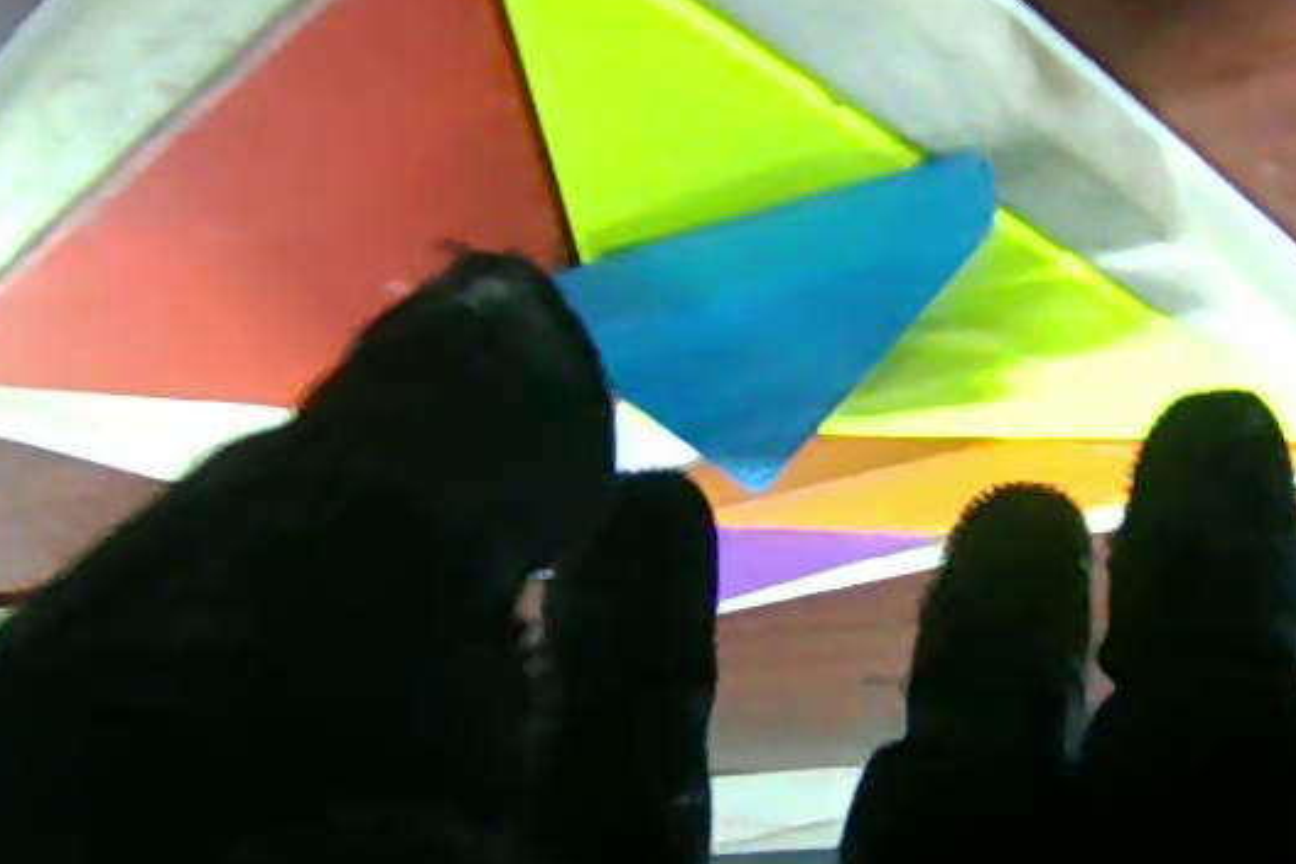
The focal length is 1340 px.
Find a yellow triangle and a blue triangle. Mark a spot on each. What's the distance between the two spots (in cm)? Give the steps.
Yellow triangle: at (693, 131), depth ≈ 12.4 cm
Blue triangle: at (749, 315), depth ≈ 13.0 cm
Difference across the image ≈ 1.7 cm
Depth difference = 13.0 - 12.4 = 0.6 cm
Total distance = √(difference across the image² + depth difference²) = √(1.7² + 0.6²) = 1.8 cm
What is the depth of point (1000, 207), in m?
0.14
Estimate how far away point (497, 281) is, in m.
0.09
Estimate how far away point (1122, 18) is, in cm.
12.6
